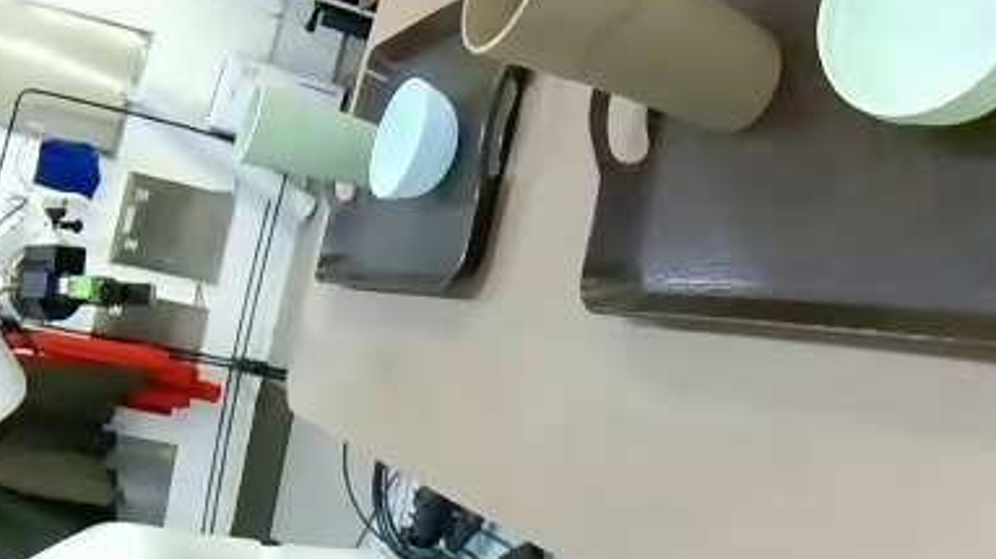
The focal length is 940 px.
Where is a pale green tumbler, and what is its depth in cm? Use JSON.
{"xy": [300, 136], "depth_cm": 89.7}
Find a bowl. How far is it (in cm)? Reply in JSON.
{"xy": [937, 6], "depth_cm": 37.3}
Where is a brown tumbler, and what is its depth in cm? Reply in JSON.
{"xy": [568, 3], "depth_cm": 41.6}
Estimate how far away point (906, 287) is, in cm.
41.1
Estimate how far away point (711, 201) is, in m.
0.536
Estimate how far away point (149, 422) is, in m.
4.310
